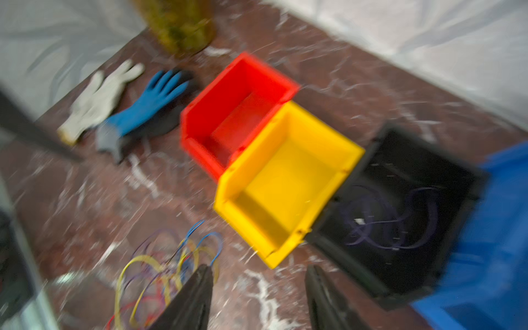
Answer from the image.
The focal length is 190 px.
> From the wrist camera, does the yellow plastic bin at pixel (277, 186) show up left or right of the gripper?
Right
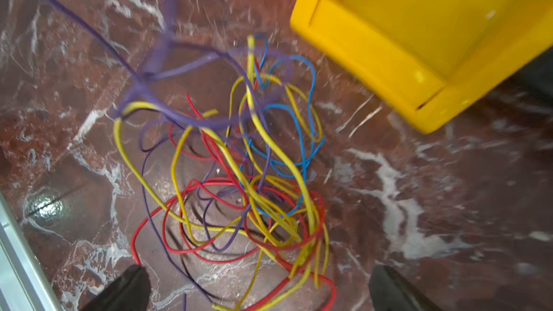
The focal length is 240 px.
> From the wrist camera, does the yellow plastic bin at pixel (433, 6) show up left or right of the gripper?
Right
